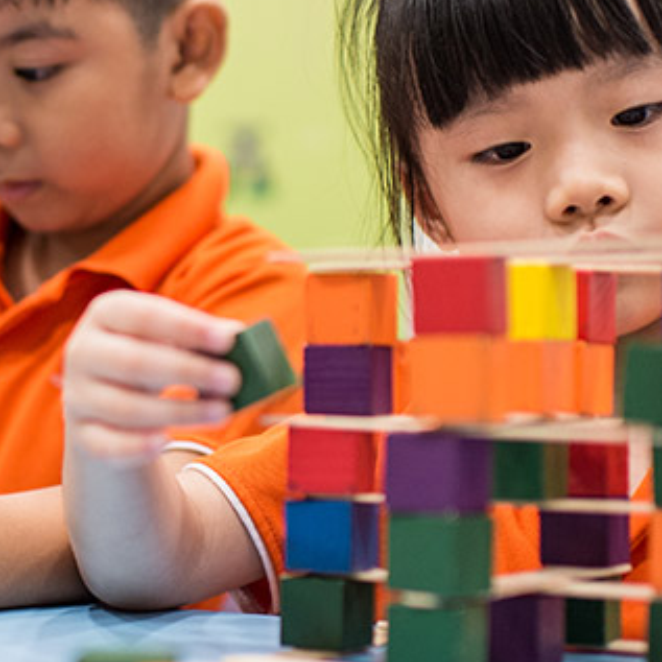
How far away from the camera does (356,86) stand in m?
1.40

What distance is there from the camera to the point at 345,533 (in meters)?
0.68

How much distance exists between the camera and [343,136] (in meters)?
1.76

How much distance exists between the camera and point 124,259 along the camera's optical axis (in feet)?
3.87

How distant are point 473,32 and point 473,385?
0.35 metres

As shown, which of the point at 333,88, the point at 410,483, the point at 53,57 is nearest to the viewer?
the point at 410,483

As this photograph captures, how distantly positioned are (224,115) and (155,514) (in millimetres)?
1087

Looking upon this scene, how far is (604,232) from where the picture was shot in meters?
0.83

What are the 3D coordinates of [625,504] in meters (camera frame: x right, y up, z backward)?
(0.11, -0.07, -0.65)

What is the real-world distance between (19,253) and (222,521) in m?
0.49

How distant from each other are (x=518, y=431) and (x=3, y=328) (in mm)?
651

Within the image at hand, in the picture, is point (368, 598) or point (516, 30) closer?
point (368, 598)

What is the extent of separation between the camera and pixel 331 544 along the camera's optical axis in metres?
0.68

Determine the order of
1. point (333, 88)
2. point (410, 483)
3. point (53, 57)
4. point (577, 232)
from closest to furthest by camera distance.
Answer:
1. point (410, 483)
2. point (577, 232)
3. point (53, 57)
4. point (333, 88)

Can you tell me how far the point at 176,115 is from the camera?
1.24 metres

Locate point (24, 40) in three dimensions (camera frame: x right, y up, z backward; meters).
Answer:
(-0.21, 0.20, -1.13)

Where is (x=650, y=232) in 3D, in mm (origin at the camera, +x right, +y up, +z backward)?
(166, 51, -866)

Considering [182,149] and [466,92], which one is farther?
[182,149]

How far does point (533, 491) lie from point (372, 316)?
9 centimetres

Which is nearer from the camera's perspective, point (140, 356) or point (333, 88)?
point (140, 356)

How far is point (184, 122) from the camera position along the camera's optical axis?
1.26 meters

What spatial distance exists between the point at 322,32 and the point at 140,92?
2.04 ft

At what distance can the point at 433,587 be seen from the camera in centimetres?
61
